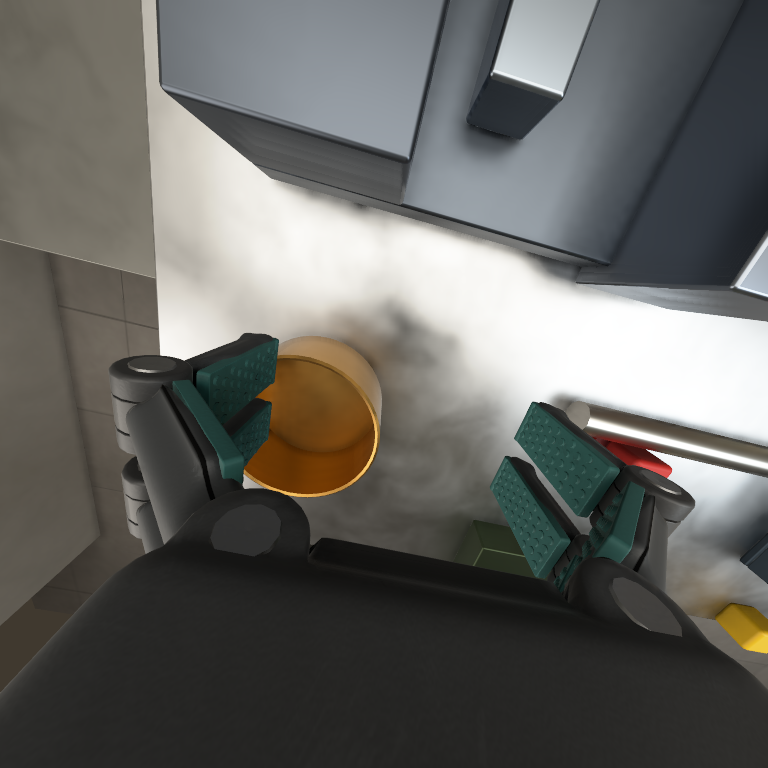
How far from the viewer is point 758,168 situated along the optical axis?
0.098m

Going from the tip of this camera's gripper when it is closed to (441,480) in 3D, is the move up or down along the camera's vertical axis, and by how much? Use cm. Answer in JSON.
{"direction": "down", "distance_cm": 6.8}

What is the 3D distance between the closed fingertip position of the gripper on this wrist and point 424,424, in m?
0.099

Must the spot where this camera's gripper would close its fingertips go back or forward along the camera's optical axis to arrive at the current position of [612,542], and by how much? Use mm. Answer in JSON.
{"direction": "back", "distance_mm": 75}

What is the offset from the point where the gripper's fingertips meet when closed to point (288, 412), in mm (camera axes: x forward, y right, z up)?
(88, -80, -6)

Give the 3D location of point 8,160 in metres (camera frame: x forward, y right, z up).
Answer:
(0.244, -0.332, 0.198)

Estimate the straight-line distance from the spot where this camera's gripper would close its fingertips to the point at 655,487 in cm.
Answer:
8.7

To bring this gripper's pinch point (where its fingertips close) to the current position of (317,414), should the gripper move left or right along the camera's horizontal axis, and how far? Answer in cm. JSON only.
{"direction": "left", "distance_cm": 5.7}

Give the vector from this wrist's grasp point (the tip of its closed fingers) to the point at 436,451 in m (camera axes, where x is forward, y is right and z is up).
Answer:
(0.103, 0.039, -0.040)

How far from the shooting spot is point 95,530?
4.812 ft

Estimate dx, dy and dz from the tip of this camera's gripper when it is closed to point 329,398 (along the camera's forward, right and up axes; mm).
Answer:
(83, -47, 6)

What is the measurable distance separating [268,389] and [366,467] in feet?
0.317

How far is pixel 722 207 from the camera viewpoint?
10.6cm

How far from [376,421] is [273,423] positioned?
10.1cm

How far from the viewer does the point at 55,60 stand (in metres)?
0.219

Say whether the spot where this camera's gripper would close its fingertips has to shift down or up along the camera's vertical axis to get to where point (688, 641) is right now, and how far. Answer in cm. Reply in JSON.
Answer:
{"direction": "down", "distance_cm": 1.6}

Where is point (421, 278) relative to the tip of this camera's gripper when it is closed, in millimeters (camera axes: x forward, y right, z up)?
(53, 20, 86)

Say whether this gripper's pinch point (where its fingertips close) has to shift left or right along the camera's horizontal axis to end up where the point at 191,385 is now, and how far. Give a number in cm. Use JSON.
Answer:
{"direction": "left", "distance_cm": 5.1}

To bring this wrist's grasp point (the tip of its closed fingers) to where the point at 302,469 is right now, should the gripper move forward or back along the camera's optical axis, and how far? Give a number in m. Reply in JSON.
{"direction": "forward", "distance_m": 0.080}

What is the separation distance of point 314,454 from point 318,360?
0.106 meters
